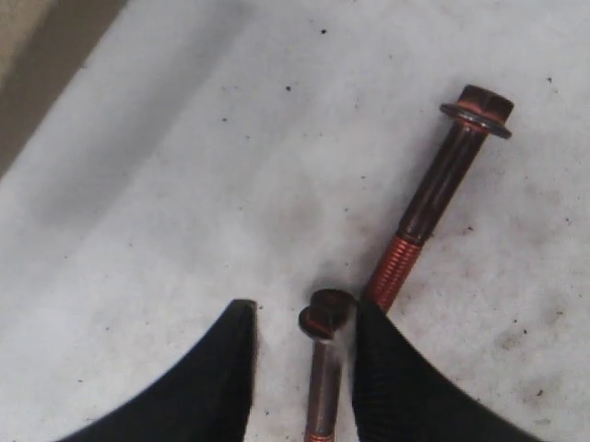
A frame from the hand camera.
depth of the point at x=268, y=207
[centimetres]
13.9 centimetres
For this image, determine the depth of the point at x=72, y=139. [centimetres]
13.2 centimetres
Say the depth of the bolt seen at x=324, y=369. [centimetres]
14.2 centimetres
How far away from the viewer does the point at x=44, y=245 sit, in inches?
5.5 inches
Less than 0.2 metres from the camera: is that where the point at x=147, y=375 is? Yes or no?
Yes
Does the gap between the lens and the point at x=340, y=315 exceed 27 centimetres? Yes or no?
No
